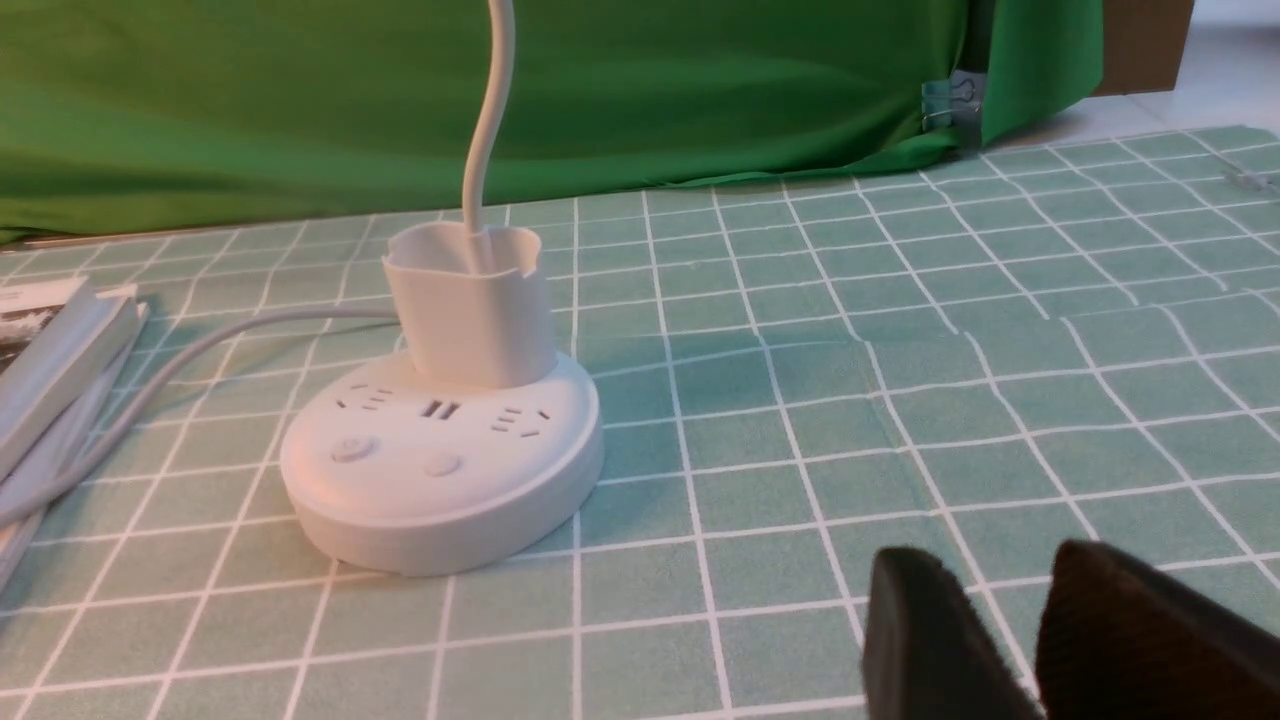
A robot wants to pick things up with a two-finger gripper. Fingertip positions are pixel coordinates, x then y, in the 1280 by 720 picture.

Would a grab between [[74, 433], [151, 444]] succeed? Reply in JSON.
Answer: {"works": false, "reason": "blocked"}

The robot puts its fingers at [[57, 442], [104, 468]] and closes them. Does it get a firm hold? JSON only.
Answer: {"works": false, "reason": "misses"}

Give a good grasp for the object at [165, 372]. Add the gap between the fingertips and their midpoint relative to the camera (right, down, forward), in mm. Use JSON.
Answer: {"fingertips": [[142, 380], [191, 400]], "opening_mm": 41, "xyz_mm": [-247, 7, 458]}

